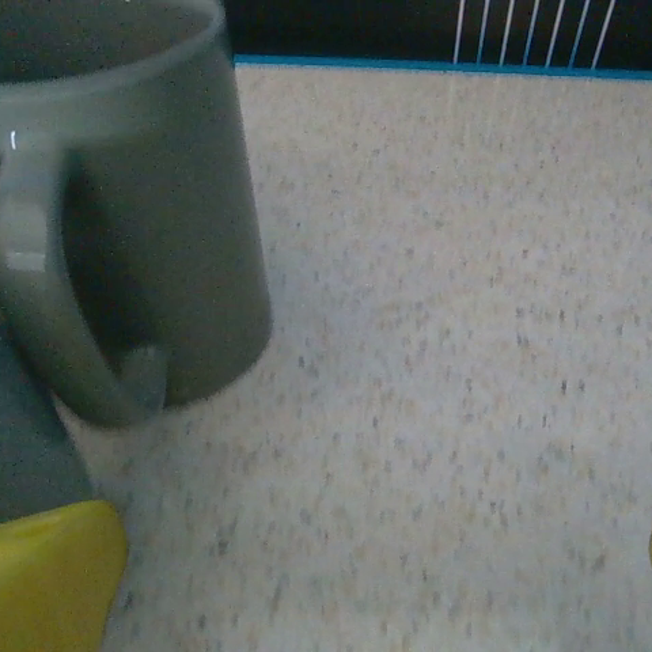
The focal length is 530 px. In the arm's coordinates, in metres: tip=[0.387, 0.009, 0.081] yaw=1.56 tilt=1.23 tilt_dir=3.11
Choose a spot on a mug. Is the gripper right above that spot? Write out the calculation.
Mug: pixel (94, 148)
Where the gripper would land: (375, 637)
Error right in the image ≈ -0.064 m
Error up in the image ≈ 0.067 m
Image right, in the arm's axes = (cos(yaw), sin(yaw)) = (cos(1.56), sin(1.56)) = (0.011, 1.000)
Image up, in the arm's axes = (-sin(yaw), cos(yaw)) = (-1.000, 0.011)
Move = error right * image right + error up * image up = -0.064 * (0.011, 1.000) + 0.067 * (-1.000, 0.011) = (-0.068, -0.063) m
Goal = tip + move = (0.387, 0.009) + (-0.068, -0.063) = (0.319, -0.054) m
Distance to move = sqrt((-0.068)^2 + (-0.063)^2) = 0.093 m
Lined up (within 0.02 m)? 0.093 >= 0.02, so no
